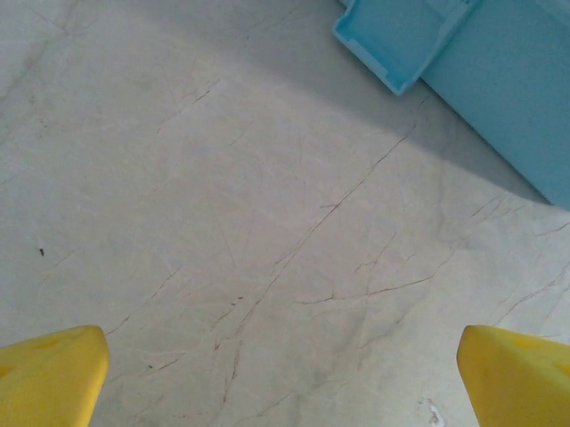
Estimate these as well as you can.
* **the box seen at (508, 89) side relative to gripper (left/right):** Right
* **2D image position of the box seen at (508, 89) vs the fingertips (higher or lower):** Higher
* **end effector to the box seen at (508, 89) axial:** 6.8 cm
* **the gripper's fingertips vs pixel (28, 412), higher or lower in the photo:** Higher
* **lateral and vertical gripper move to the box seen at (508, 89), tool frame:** Right by 8.4 cm, up by 5.8 cm
